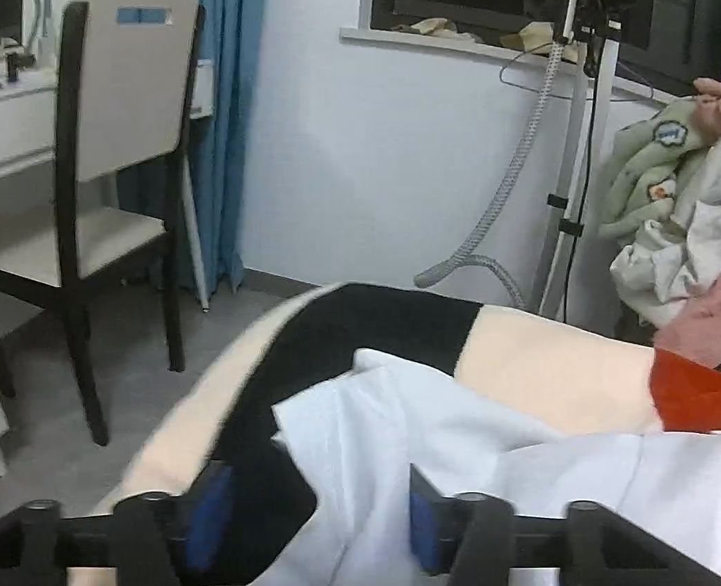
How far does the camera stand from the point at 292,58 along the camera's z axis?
4.319ft

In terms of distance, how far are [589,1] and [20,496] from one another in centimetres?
146.2

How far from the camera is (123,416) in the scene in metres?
1.05

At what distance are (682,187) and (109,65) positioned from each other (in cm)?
102.6

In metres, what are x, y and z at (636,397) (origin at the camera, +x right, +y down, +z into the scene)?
(0.125, 0.044, 0.206)

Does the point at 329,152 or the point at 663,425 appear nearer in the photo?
the point at 663,425

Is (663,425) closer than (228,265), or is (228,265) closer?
(663,425)

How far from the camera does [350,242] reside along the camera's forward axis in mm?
1450

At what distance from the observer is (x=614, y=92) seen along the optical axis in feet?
3.41

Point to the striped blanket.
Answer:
(539, 359)

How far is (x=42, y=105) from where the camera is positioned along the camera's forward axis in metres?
0.78

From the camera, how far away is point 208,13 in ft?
4.02

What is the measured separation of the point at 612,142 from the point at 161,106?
0.94 meters

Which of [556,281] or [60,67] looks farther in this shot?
[556,281]

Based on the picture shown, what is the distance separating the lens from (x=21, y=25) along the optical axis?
38.38 inches

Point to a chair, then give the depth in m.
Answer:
(115,158), 0.844 m

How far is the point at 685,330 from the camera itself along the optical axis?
0.71m

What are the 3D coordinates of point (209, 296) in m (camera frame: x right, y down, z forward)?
(-0.459, 0.006, 1.539)

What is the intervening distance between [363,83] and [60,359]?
1.08 metres

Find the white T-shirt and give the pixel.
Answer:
[553,491]
